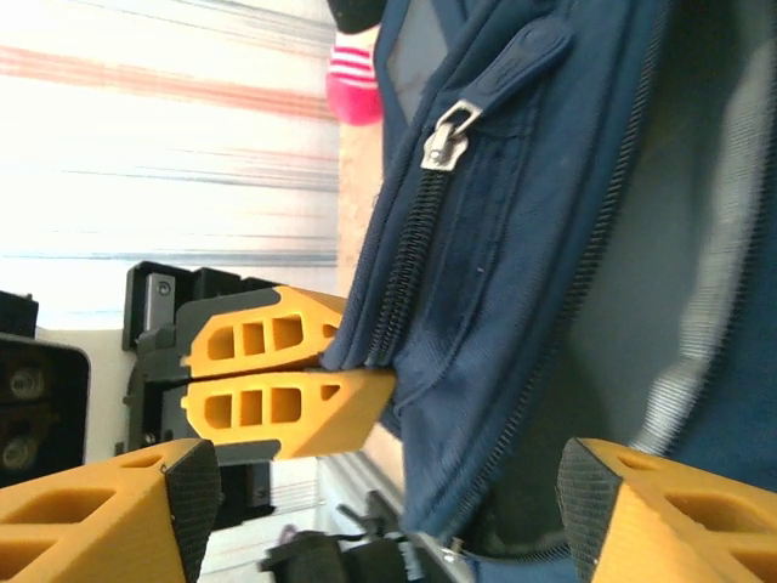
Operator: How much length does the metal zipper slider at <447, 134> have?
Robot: Approx. 1.9 cm.
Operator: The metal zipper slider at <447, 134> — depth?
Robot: Approx. 11.6 cm.
